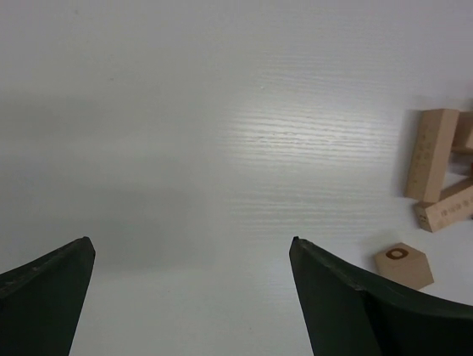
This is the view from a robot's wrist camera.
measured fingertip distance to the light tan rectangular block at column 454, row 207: 10.3 inches.
